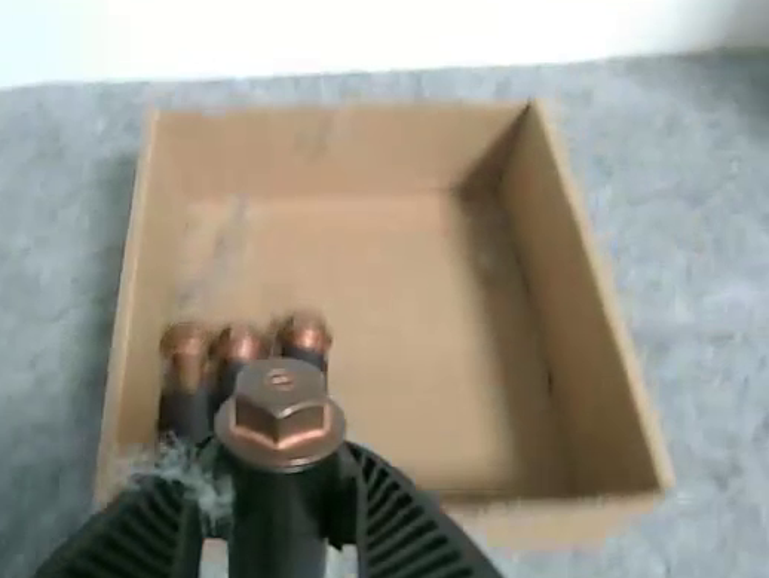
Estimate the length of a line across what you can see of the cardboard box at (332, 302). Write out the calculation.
True span ≈ 17.0 cm
Endpoints: (122, 280), (627, 335)
Apparent span = √((627 - 122)² + (335 - 280)²) = 508 px
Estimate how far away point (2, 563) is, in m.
0.221
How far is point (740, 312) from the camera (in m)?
0.291
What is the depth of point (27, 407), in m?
0.254
